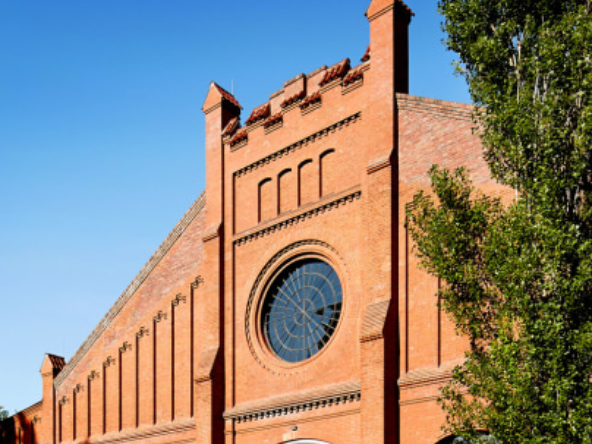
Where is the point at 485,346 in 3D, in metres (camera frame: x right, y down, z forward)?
(3.61, 2.37, 16.02)

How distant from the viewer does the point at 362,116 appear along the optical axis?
20561mm

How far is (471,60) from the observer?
49.8 ft

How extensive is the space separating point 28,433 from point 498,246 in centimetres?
2075

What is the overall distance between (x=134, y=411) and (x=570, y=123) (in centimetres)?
1669

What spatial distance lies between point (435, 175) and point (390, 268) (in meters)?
3.94

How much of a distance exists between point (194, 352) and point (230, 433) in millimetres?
2813

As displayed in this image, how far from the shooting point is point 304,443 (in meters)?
20.1

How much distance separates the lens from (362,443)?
60.0 feet

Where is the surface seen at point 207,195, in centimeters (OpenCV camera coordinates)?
(-251, -74, 2469)

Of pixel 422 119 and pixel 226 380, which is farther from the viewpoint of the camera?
pixel 226 380

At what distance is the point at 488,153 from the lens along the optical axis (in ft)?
47.4

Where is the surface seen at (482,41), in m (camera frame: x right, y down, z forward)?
(3.11, -2.99, 14.30)

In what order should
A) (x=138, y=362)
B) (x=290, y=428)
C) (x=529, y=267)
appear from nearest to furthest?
1. (x=529, y=267)
2. (x=290, y=428)
3. (x=138, y=362)

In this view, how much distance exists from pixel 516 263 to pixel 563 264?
2.31 ft

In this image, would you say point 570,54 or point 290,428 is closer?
point 570,54

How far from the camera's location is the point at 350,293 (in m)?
19.8

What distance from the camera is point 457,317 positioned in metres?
14.3

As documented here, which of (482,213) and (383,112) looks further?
(383,112)

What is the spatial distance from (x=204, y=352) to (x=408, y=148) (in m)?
8.30

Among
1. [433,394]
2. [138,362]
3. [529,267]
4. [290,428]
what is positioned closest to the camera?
[529,267]

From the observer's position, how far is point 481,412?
13296 millimetres

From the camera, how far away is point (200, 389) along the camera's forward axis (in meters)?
22.8
